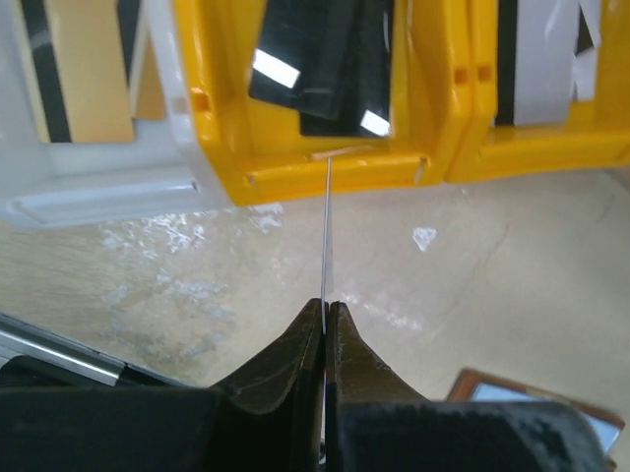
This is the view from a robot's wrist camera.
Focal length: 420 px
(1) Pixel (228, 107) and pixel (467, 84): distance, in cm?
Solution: 11.3
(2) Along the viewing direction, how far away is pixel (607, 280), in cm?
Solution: 30.7
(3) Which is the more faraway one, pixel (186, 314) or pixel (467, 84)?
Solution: pixel (186, 314)
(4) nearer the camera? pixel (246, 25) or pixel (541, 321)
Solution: pixel (246, 25)
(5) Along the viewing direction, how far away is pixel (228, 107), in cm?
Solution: 21.2
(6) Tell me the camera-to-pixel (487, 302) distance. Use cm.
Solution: 30.8
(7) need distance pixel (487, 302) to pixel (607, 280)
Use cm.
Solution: 9.8
